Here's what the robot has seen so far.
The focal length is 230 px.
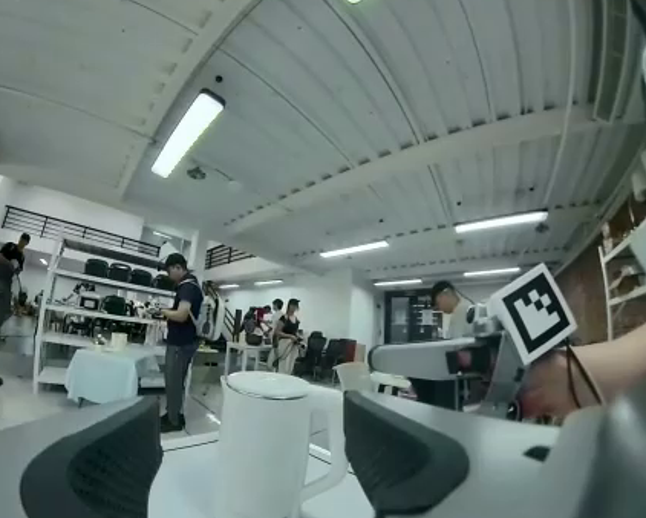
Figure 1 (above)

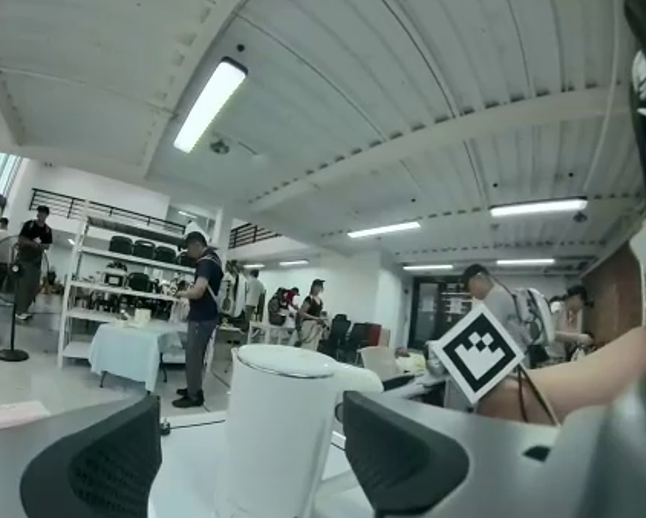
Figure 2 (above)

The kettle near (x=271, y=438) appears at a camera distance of 0.19 metres.
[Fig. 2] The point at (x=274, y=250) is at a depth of 5.39 metres.
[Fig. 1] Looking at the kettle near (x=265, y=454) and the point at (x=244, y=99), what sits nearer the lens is the kettle near (x=265, y=454).
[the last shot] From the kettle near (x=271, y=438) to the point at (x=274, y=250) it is 5.33 metres.
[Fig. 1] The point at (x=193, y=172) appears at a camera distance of 1.94 metres.
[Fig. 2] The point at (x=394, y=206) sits 3.78 metres from the camera.
